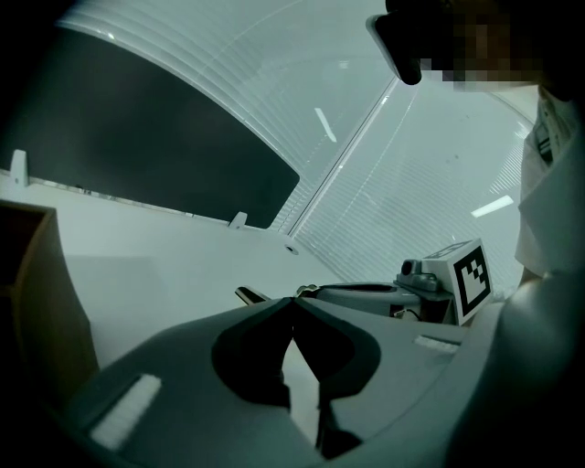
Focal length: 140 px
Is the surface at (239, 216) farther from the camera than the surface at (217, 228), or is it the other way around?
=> surface at (239, 216)
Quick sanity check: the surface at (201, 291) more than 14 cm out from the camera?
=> Yes.
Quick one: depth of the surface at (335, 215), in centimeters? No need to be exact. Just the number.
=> 65
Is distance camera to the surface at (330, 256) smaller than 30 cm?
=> No.
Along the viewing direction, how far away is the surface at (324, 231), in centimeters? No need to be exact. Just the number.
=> 66
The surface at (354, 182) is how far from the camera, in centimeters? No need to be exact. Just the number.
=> 61
